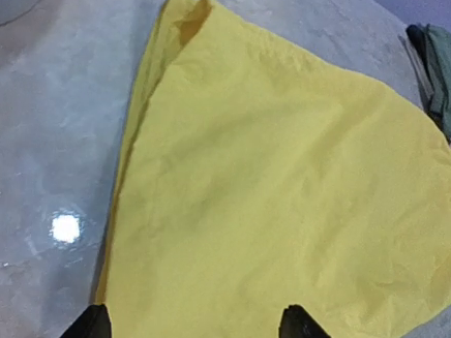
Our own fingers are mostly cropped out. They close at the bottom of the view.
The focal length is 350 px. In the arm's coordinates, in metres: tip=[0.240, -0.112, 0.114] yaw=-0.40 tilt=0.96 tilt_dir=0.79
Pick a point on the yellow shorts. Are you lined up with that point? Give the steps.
Yellow shorts: pixel (279, 210)
Going straight down, the gripper lands at: (99, 305)
Error right in the picture ≈ 0.131 m
Error up in the picture ≈ 0.072 m
Picture right, in the arm's axes = (cos(yaw), sin(yaw)) = (cos(-0.40), sin(-0.40)) = (0.921, -0.389)
Picture up, in the arm's axes = (-sin(yaw), cos(yaw)) = (0.389, 0.921)
Move = error right × picture right + error up × picture up = 0.131 × (0.921, -0.389) + 0.072 × (0.389, 0.921) = (0.149, 0.015) m
Goal = tip + move = (0.240, -0.112) + (0.149, 0.015) = (0.389, -0.097) m
Length of the move = √(0.149² + 0.015²) = 0.150 m
Lined up (within 0.02 m)? 0.150 ≥ 0.02, so no
